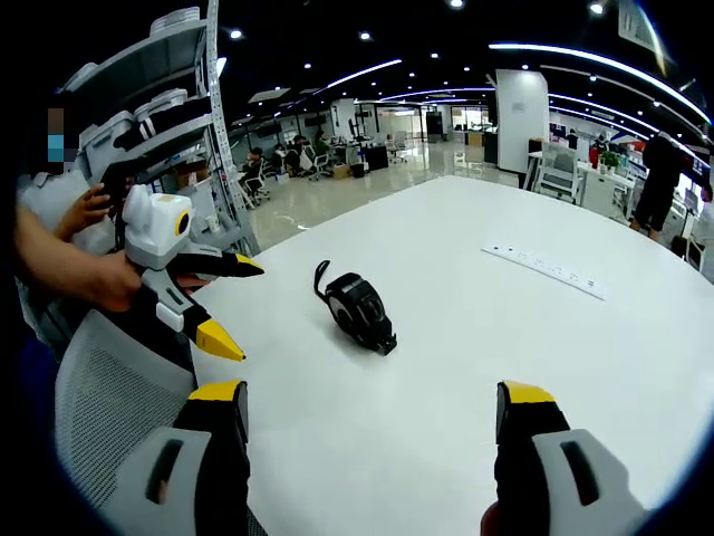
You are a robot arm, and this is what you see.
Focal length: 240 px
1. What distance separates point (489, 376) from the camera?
9.4 inches
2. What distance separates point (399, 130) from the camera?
224.2 inches
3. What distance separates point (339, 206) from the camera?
135.8 inches
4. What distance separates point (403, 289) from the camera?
15.6 inches
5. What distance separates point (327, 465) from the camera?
7.1 inches
